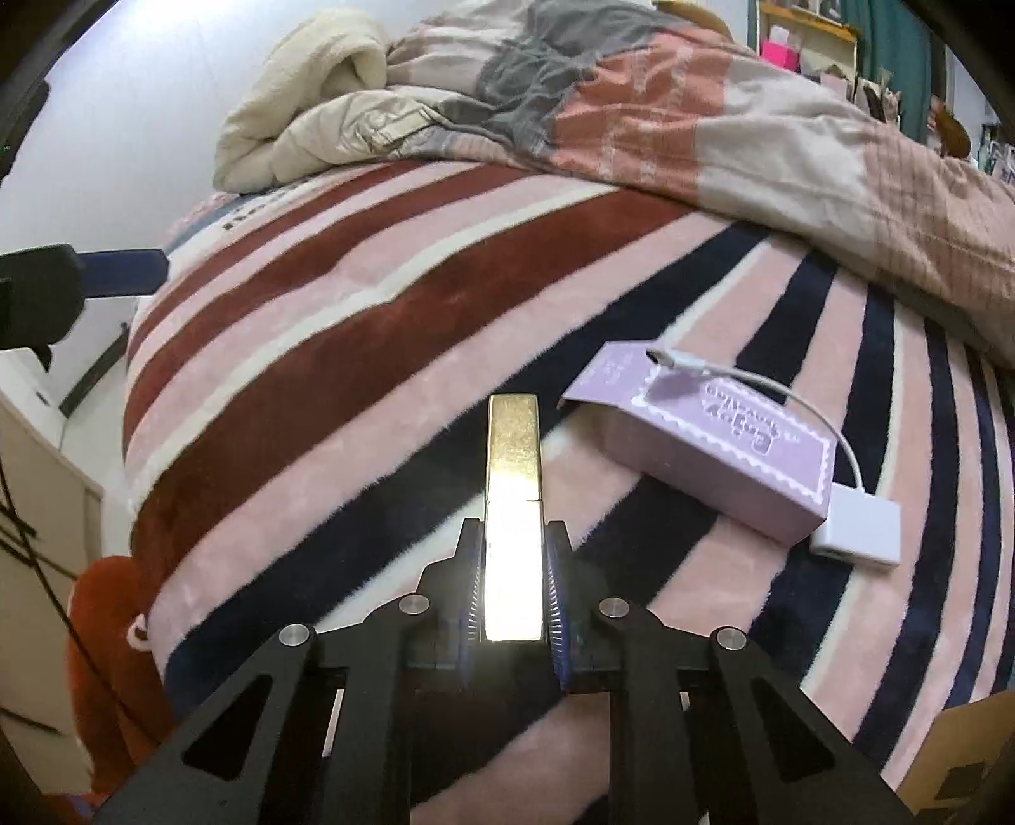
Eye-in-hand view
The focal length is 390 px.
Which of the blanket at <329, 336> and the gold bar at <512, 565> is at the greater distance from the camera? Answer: the blanket
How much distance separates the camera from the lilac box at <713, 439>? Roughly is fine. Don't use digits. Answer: four inches
